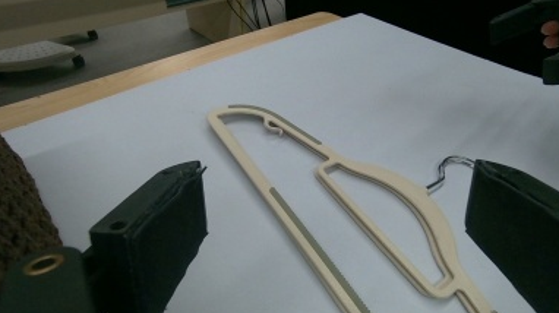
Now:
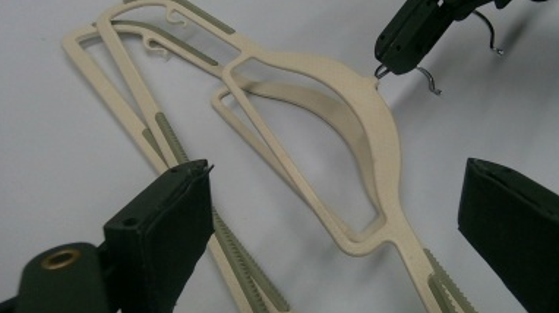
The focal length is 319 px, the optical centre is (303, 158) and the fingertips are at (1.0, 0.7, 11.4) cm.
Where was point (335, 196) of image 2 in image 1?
[413, 257]
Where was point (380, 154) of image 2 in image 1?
[440, 234]
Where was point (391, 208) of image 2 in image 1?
[455, 268]
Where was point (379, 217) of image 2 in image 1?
[447, 276]
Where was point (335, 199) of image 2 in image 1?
[413, 259]
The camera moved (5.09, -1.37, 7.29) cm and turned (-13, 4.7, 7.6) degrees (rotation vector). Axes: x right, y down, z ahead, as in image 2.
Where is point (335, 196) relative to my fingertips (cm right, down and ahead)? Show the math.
In image 1: (413, 257)
Lens distortion: small
Without the rotation = (413, 257) rotated by (13, -4.7, -7.6) degrees = (388, 168)
Disparity in x = 388 - 335 = 53 px
Pixels from centre = 388 - 303 = 85 px
Depth = (focal length * move right - pixels from centre * move ahead) / disparity = (319 * 5.09 - 85 * 7.29) / 53 = (1623.71 - 619.65) / 53 = 1004.06 / 53 = 18.9 cm
Right of the camera = (x - centre x) * depth / focal length = (335 - 303) * 18.9 / 319 = 1.9 cm
Down from the camera = (y - centre y) * depth / focal length = (196 - 158) * 18.9 / 319 = 2.3 cm
Offset = (right, down, depth) - fingertips = (1.9, 2.3, 18.9) - (1.0, 0.7, 11.4) = (0.9, 1.6, 7.5) cm
Would closing now pinch that exact spot? no
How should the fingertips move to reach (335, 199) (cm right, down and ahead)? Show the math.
In image 1: (413, 259)
Lens distortion: small
Without the rotation = (413, 259) rotated by (13, -4.7, -7.6) degrees = (388, 170)
Disparity in x = 388 - 335 = 53 px
Pixels from centre = 388 - 303 = 85 px
Depth = (focal length * move right - pixels from centre * move ahead) / disparity = (319 * 5.09 - 85 * 7.29) / 53 = (1623.71 - 619.65) / 53 = 1004.06 / 53 = 18.9 cm
Right of the camera = (x - centre x) * depth / focal length = (335 - 303) * 18.9 / 319 = 1.9 cm
Down from the camera = (y - centre y) * depth / focal length = (199 - 158) * 18.9 / 319 = 2.4 cm
Offset = (right, down, depth) - fingertips = (1.9, 2.4, 18.9) - (1.0, 0.7, 11.4) = (0.9, 1.7, 7.5) cm
Would closing now pinch that exact spot? no
